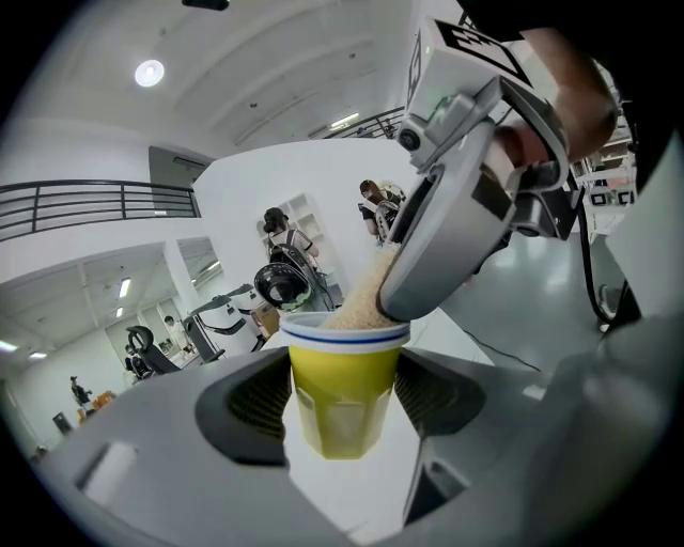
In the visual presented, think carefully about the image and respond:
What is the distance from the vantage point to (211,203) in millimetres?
2569

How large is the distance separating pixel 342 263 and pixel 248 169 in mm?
2347

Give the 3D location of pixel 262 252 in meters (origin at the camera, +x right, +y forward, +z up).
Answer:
(-1.317, 2.539, 0.301)

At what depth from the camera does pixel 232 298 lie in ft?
7.15

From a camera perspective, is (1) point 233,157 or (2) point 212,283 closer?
(1) point 233,157

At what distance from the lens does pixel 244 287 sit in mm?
2448

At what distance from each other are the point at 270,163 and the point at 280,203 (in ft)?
2.41

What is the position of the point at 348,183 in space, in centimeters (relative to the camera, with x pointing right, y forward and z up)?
(11.7, 218.8, 128.1)

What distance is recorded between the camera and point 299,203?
2216 millimetres

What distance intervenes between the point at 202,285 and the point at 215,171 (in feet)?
17.78

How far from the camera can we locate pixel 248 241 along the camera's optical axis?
2.59 m

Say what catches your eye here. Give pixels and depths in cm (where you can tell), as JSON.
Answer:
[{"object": "scrubber", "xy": [361, 301]}, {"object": "yellow cup", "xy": [343, 389], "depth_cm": 6.0}]

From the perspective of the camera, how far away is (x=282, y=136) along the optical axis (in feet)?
17.54

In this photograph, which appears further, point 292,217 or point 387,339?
point 292,217

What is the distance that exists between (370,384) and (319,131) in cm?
812.5

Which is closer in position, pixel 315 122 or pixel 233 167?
pixel 233 167

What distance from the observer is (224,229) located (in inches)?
103.28

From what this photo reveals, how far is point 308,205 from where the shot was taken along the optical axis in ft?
7.26
